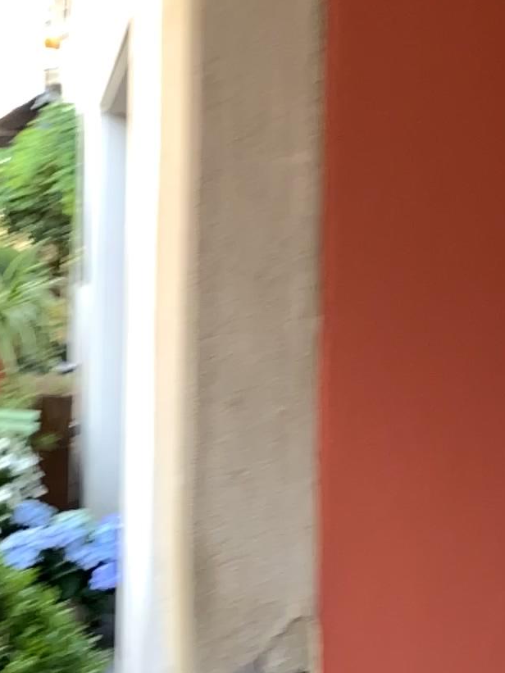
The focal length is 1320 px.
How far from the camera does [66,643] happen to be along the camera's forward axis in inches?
87.3

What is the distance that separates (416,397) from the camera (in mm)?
1824

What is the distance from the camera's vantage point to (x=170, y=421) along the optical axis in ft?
5.85

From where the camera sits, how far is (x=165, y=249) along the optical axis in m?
1.79

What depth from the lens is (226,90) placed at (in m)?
1.76

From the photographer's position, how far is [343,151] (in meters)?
1.79

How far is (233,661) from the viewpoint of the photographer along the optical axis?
1799mm

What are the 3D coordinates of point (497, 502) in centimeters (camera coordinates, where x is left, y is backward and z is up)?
(-33, -185, -22)

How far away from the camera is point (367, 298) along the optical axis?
5.93 ft

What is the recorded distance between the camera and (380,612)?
1830 millimetres
